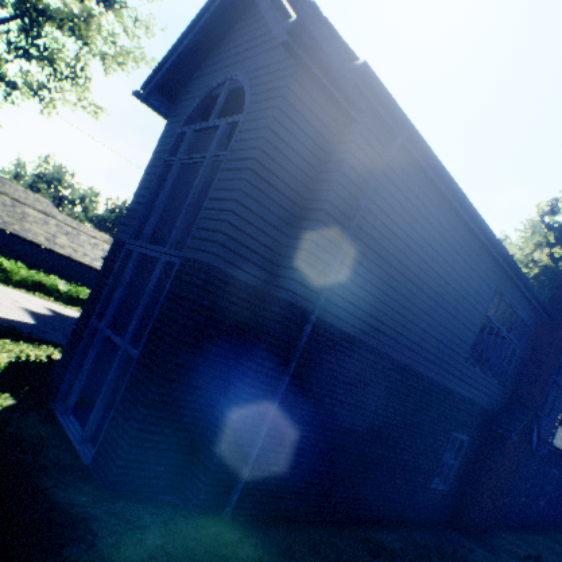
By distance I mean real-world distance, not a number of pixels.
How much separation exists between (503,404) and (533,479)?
590 centimetres

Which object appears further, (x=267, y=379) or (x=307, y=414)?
(x=307, y=414)

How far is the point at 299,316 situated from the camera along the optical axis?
6842 millimetres

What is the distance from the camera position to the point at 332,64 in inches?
244

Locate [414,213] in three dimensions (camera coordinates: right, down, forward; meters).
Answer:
(2.50, -1.21, 8.19)

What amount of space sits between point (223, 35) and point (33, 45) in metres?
20.4

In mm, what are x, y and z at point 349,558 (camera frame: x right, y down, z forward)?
(1131, 4559, 6518)

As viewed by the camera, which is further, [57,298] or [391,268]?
[57,298]

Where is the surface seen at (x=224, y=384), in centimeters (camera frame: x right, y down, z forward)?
(-90, 169, 681)

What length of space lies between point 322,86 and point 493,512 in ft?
41.9

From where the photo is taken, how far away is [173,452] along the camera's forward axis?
642 cm

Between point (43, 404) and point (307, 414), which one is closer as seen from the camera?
point (307, 414)

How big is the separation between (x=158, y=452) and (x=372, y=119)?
6.12 meters

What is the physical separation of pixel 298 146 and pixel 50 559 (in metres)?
6.25

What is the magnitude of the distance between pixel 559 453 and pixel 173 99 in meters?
17.9

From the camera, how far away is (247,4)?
880cm

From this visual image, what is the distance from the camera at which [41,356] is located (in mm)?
11851

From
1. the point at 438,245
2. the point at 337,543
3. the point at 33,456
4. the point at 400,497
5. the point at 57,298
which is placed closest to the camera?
the point at 33,456

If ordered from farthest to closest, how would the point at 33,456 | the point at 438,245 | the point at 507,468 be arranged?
the point at 507,468 → the point at 438,245 → the point at 33,456

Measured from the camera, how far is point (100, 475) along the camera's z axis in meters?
6.15

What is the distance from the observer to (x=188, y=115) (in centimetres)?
913

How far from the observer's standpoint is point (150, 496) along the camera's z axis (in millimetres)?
6307

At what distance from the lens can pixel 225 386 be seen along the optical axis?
6.78m
